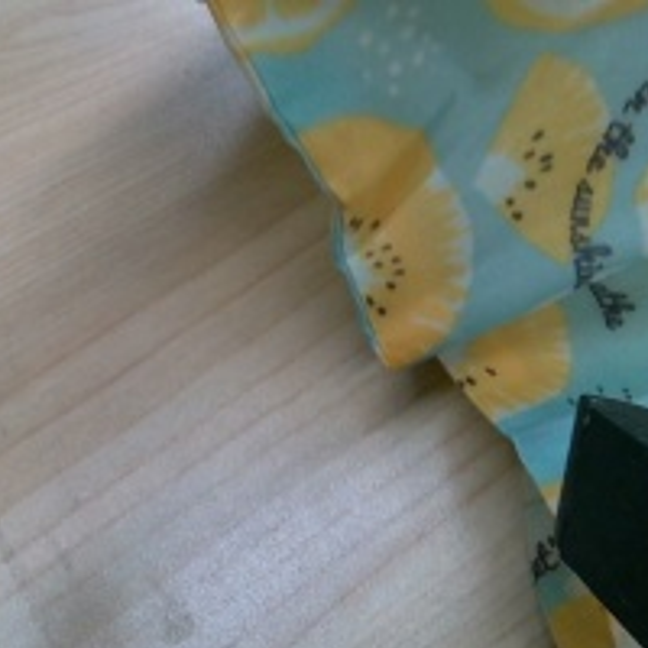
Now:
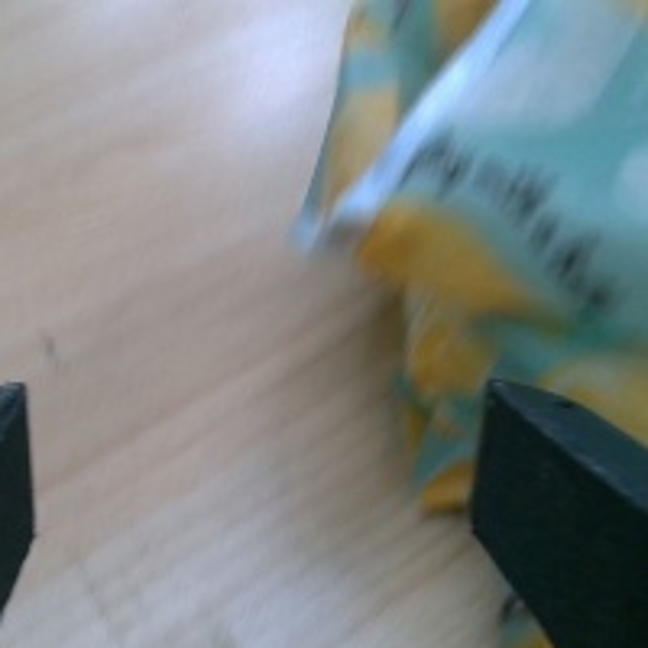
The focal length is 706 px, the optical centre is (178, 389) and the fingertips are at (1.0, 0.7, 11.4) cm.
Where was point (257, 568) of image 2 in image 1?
[220, 522]
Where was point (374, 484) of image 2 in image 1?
[370, 406]
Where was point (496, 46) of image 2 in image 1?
out of view
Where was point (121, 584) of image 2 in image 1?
[45, 549]
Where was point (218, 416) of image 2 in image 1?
[170, 329]
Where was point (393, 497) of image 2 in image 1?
[396, 422]
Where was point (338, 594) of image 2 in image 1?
[326, 551]
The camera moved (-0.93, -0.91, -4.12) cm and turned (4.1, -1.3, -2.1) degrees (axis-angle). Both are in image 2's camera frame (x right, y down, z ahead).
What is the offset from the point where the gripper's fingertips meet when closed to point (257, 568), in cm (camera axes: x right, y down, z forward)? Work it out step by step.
Match in image 1: (220, 522)
Lens distortion: small
With the camera's turn undone = (220, 522) rotated by (-4.1, 1.3, 2.1) degrees = (231, 577)
Disparity in x = 231 - 257 = -26 px
Pixels from centre = 231 - 178 = 53 px
Depth = (focal length × move right - pixels from centre × move ahead) / disparity = (706 × (-0.93) - 53 × (-4.12)) / (-26) = (-656.58 - (-218.36)) / (-26) = -438.22 / (-26) = 16.9 cm
Right of the camera = (x - centre x) × depth / focal length = (257 - 178) × 16.9 / 706 = 1.9 cm
Down from the camera = (y - centre y) × depth / focal length = (568 - 389) × 16.9 / 706 = 4.3 cm
Offset = (right, down, depth) - fingertips = (1.9, 4.3, 16.9) - (1.0, 0.7, 11.4) = (0.9, 3.6, 5.5) cm
If I closed now, would that point be between the fingertips? no
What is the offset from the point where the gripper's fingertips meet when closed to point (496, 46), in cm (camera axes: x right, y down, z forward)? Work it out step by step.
Match in image 1: out of view, so can't triangulate
Depth ≈ 12.2 cm
Right of the camera = (x - centre x) × depth / focal length = (496 - 178) × 12.2 / 706 = 5.5 cm
Down from the camera = (y - centre y) × depth / focal length = (46 - 389) × 12.2 / 706 = -5.9 cm
Offset = (right, down, depth) - fingertips = (5.5, -5.9, 12.2) - (1.0, 0.7, 11.4) = (4.5, -6.6, 0.8) cm
If I closed now, would that point be between the fingertips? no
